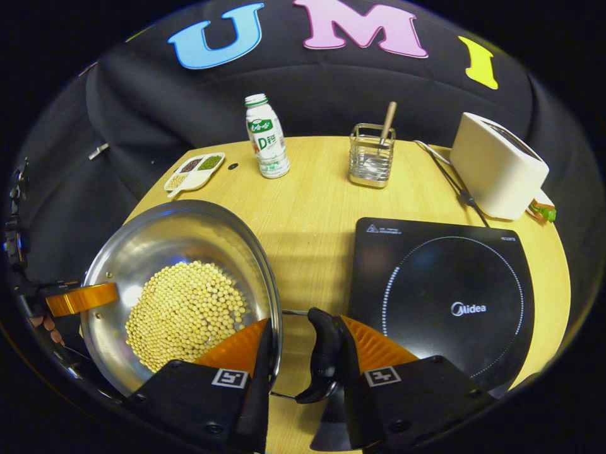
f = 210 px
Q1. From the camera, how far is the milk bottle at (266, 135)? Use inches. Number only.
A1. 13.5

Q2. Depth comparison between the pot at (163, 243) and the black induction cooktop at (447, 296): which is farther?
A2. pot

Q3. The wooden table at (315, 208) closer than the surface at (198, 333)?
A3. nope

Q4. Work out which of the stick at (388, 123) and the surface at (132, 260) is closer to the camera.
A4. surface at (132, 260)

